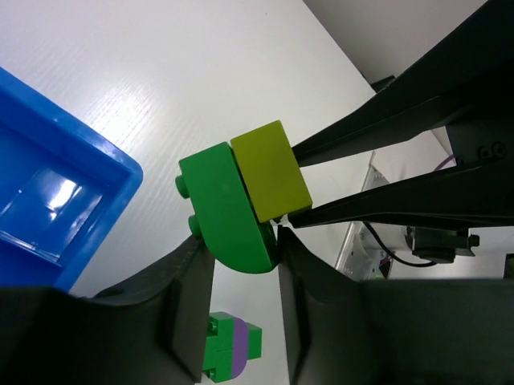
Which image half, right or left, should the arm drop a lid in so it is on the other side from the part of the blue tray at (68, 184)?
right

A scan reads the image's pixels row by row starting from the top. Which does it reach first, the green lego at (242, 242) or the yellow-green brick at (263, 151)?
the yellow-green brick

Suppose a robot must pull the blue tray at (68, 184), not push it, so it lines up with the image centre. Which side of the blue tray at (68, 184) should the gripper hold, right or left?
right

